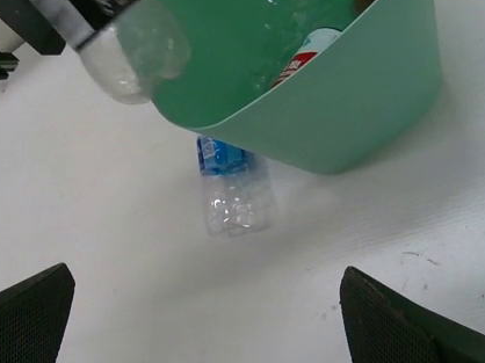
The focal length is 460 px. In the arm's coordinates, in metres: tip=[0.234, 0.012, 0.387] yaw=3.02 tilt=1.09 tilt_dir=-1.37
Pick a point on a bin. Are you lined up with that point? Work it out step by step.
Bin: at (375, 81)
Where the gripper would land if lowered straight down: (405, 273)
Gap right in the picture ≈ 0.012 m (measured in the arm's xy plane; from this camera angle, the point appears left of the landing spot)
Gap up in the picture ≈ 0.140 m
Picture right, in the arm's axes = (cos(yaw), sin(yaw)) = (cos(3.02), sin(3.02)) = (-0.993, 0.121)
Picture up, in the arm's axes = (-sin(yaw), cos(yaw)) = (-0.121, -0.993)
Move = gap right × picture right + gap up × picture up = 0.012 × (-0.993, 0.121) + 0.140 × (-0.121, -0.993) = (-0.029, -0.138) m
Goal = tip + move = (0.234, 0.012) + (-0.029, -0.138) = (0.205, -0.126) m
Length of the move = √((-0.029)² + (-0.138)²) = 0.141 m
Lined up (within 0.02 m)? 0.141 ≥ 0.02, so no
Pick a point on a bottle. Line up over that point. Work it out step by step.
Bottle: at (238, 196)
Where the gripper would land if lowered straight down: (405, 273)
Gap right in the picture ≈ -0.197 m
Gap up in the picture ≈ 0.096 m
Picture right, in the arm's axes = (cos(yaw), sin(yaw)) = (cos(3.02), sin(3.02)) = (-0.993, 0.121)
Picture up, in the arm's axes = (-sin(yaw), cos(yaw)) = (-0.121, -0.993)
Move = gap right × picture right + gap up × picture up = -0.197 × (-0.993, 0.121) + 0.096 × (-0.121, -0.993) = (0.184, -0.119) m
Goal = tip + move = (0.234, 0.012) + (0.184, -0.119) = (0.418, -0.107) m
Length of the move = √(0.184² + (-0.119)²) = 0.219 m
Lined up to begin with (within 0.02 m)? 0.219 ≥ 0.02, so no
